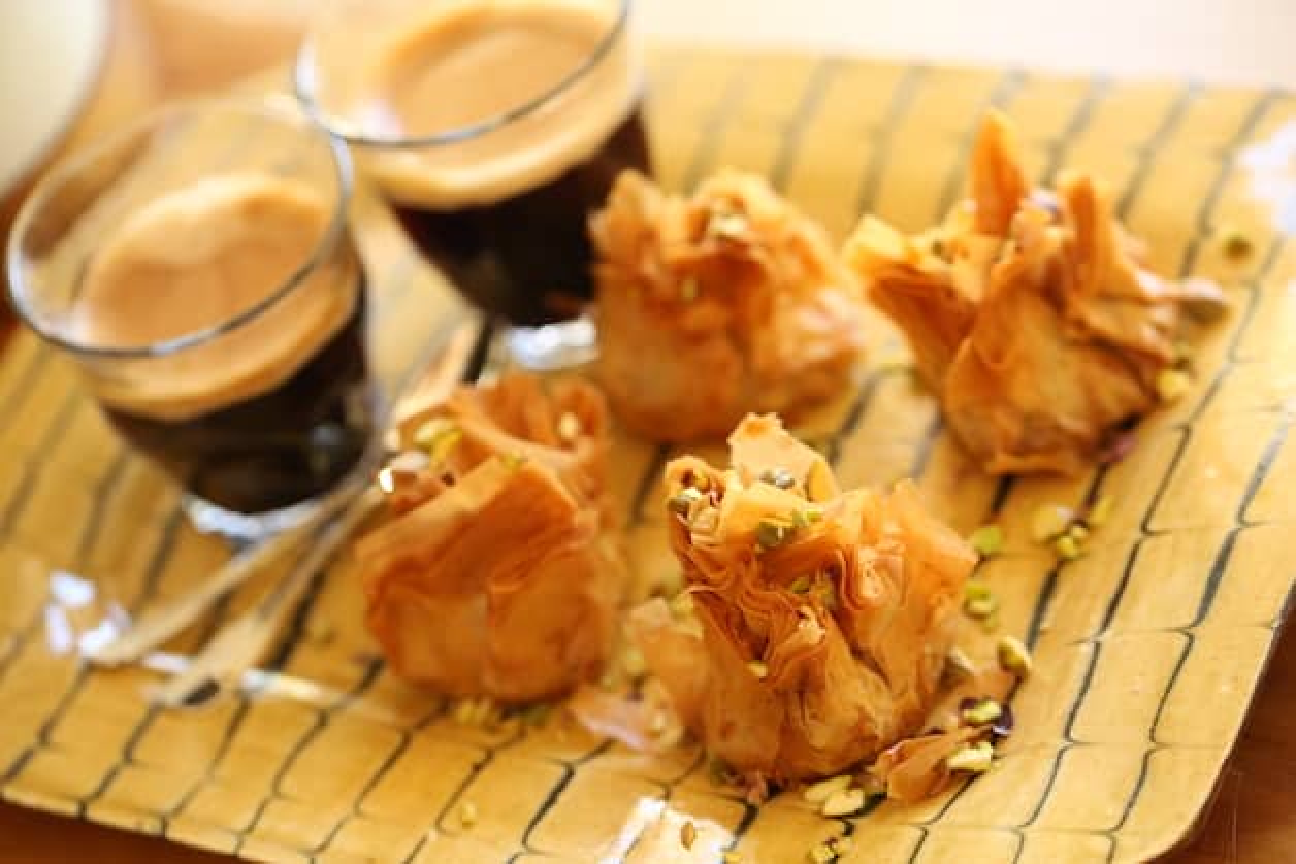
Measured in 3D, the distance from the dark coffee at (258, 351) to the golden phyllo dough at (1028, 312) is 132 mm.
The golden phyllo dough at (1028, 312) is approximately 54 mm in width.
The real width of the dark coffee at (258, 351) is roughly 59 mm.
